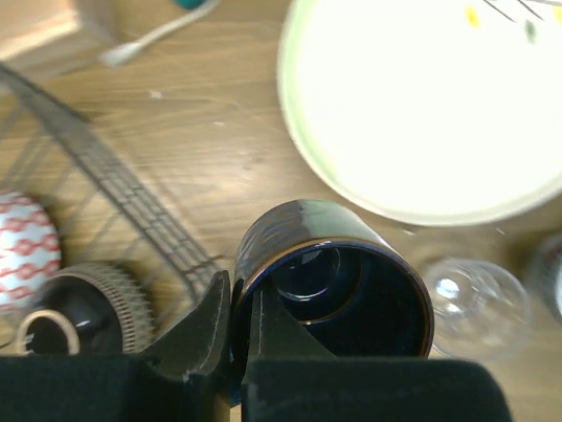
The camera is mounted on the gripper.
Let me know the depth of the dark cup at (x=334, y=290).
19 cm
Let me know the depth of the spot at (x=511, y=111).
26 cm
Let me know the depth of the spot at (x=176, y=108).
36 cm
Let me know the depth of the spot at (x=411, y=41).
27 cm
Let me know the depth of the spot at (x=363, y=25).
28 cm
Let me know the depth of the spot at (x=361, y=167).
28 cm
